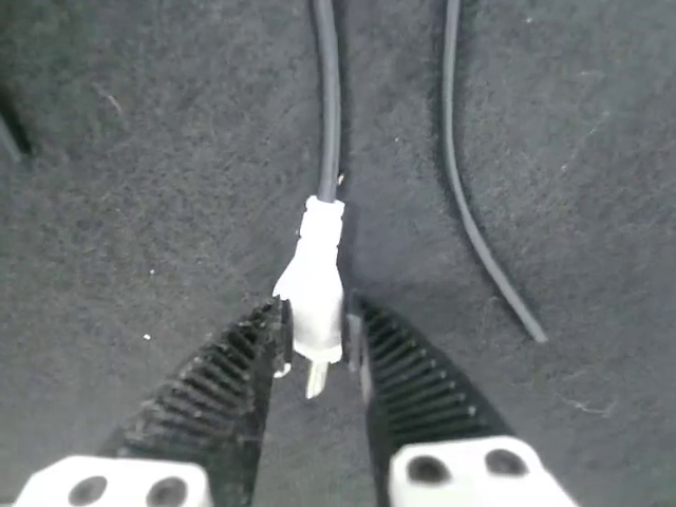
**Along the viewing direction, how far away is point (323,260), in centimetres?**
approximately 12.0 centimetres

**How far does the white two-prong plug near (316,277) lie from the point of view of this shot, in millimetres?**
approximately 120 millimetres

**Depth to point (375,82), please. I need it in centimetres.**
approximately 10.7 centimetres

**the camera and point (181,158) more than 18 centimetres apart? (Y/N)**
N

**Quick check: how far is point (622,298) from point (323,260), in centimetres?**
approximately 8.2 centimetres

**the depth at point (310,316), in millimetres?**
approximately 123 millimetres

